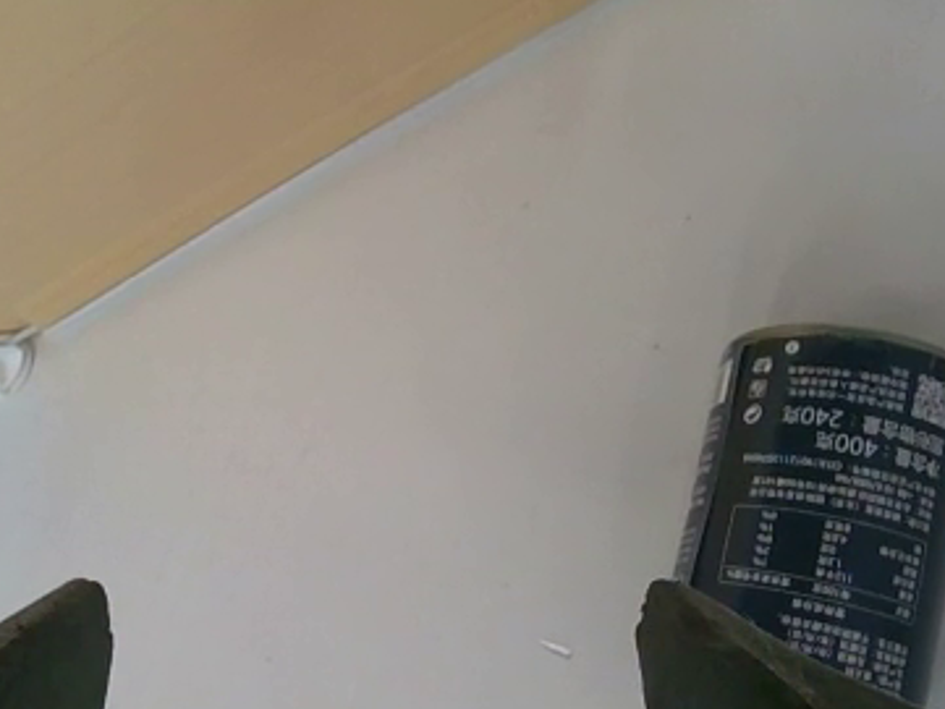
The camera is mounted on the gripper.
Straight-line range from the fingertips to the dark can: 16cm.
